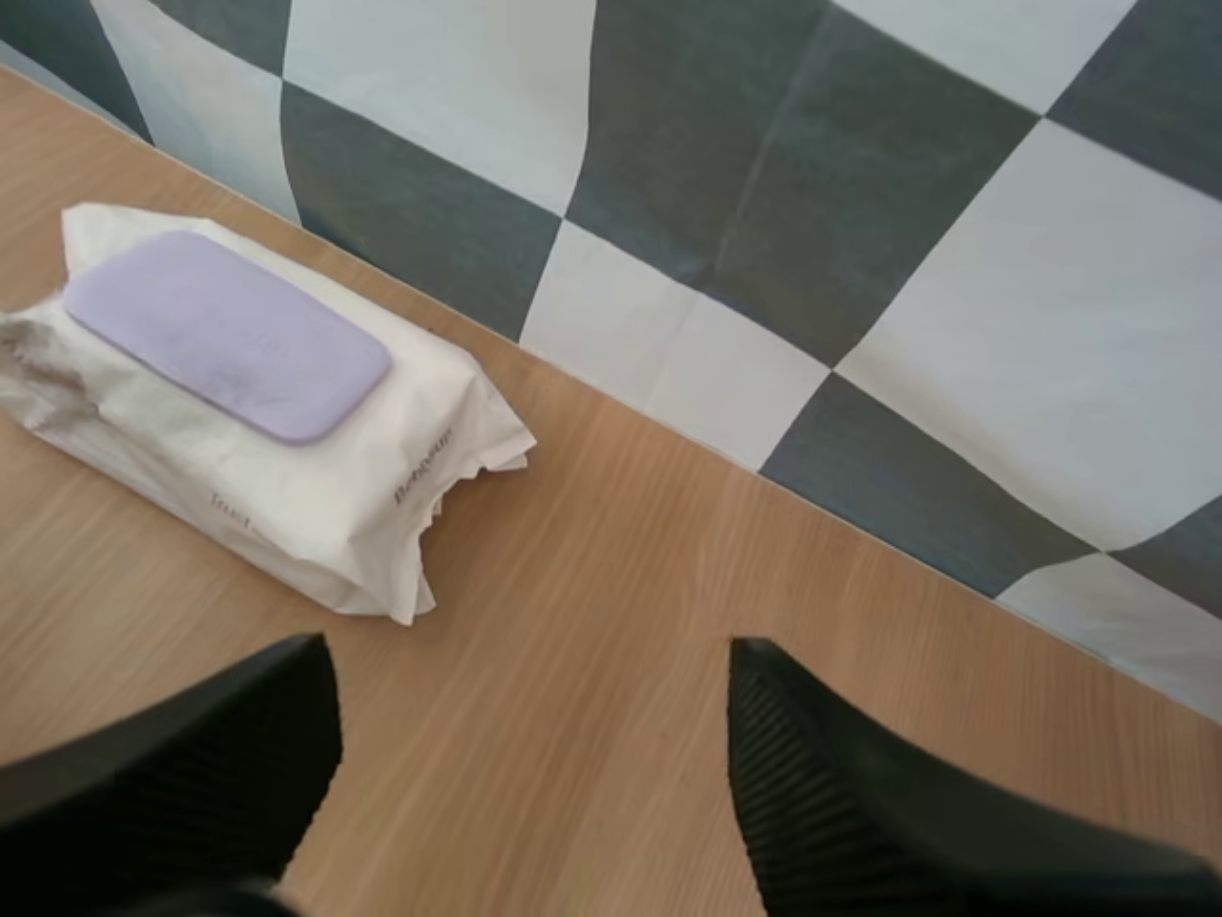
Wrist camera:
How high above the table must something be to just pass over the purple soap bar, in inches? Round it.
3 inches

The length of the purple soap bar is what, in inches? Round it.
4 inches

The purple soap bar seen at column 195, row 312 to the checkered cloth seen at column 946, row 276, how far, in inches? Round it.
12 inches

